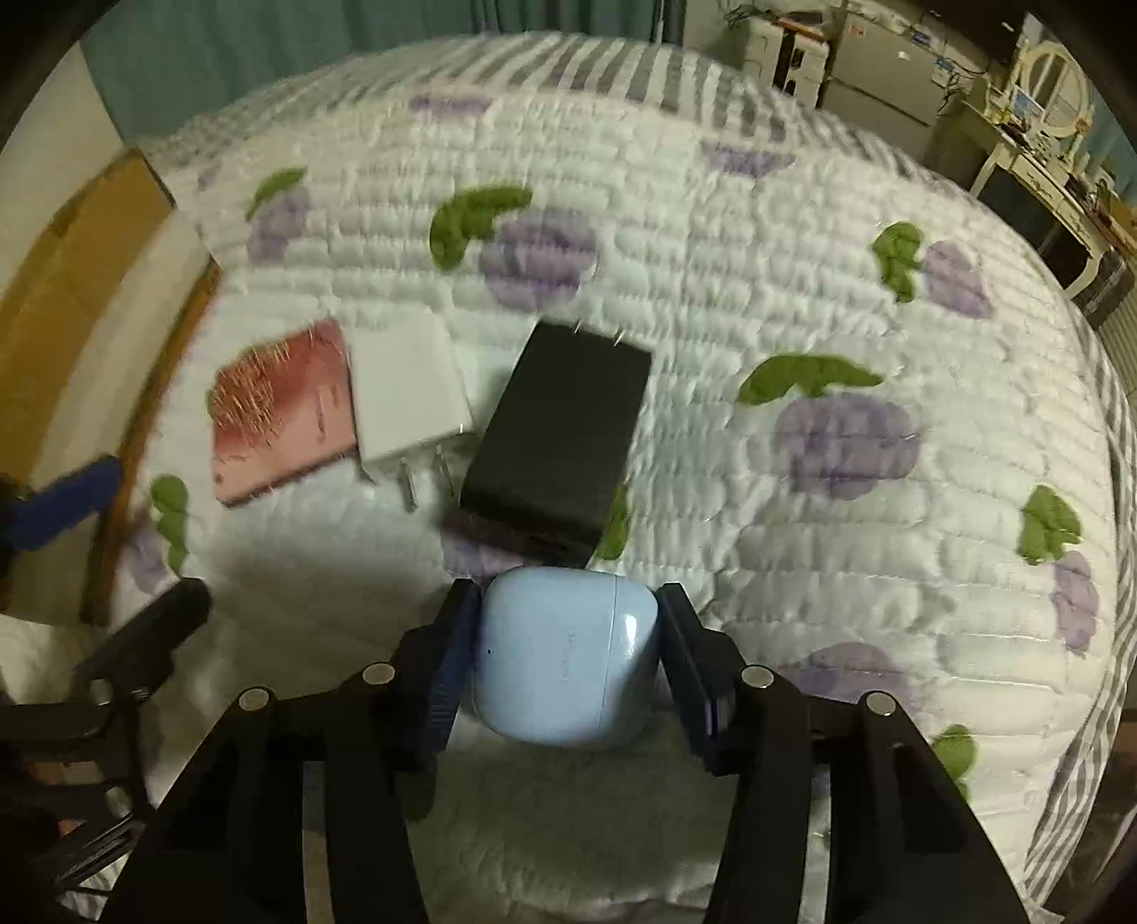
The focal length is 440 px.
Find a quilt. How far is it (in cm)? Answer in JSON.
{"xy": [747, 285], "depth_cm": 15.2}
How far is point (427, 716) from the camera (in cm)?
7.1
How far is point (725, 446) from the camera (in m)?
0.14
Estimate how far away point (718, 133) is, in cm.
15.6
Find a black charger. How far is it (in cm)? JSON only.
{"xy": [562, 427], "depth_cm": 11.4}
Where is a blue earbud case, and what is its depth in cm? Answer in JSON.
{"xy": [562, 658], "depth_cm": 10.2}
